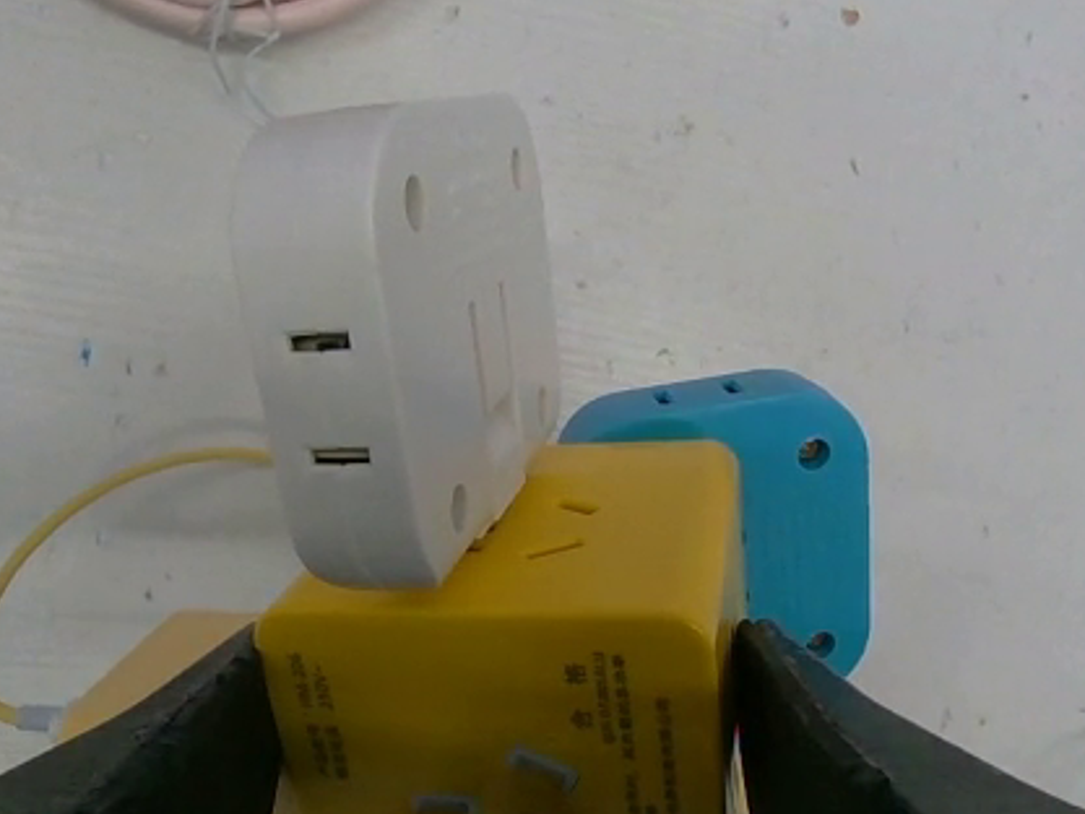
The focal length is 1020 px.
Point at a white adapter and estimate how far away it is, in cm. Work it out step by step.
Position in the image: (391, 261)
Edge pixels: (373, 106), (430, 584)
Size in pixels = √((430 − 373)² + (584 − 106)²) = 481 px
Actual size ≈ 5.2 cm
Depth = focal length × actual size / size in pixels = 1020 × 5.2 / 481 = 11.0 cm
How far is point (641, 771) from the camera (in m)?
0.122
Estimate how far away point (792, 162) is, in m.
0.315
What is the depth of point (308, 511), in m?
0.111
